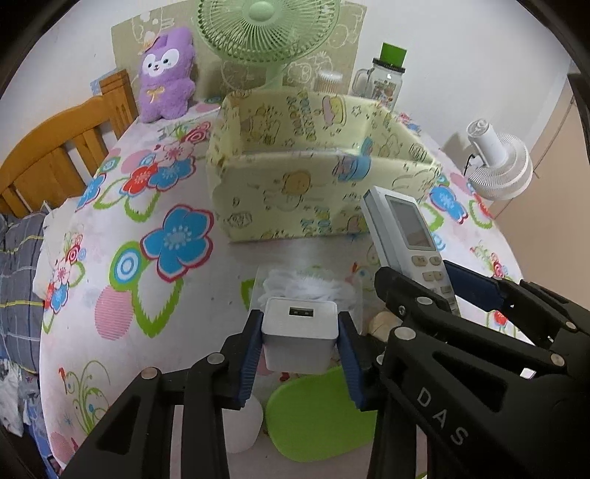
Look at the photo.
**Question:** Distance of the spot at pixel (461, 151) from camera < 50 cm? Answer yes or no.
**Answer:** no

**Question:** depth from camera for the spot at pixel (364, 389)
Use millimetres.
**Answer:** 63 mm from the camera.

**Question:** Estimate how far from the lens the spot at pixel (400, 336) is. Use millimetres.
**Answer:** About 61 mm from the camera.

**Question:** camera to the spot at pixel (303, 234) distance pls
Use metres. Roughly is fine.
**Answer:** Looks like 0.21 m.

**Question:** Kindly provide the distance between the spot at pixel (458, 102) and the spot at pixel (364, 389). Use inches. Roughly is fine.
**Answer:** I'd say 35 in.

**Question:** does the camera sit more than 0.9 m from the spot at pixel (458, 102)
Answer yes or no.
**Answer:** no

